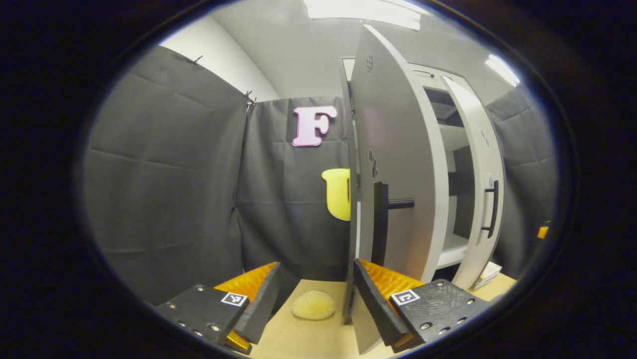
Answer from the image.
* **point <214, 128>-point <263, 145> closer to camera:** point <214, 128>
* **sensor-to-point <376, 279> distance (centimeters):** 10
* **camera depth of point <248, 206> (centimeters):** 84
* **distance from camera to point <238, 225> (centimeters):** 81
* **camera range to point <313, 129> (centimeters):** 95
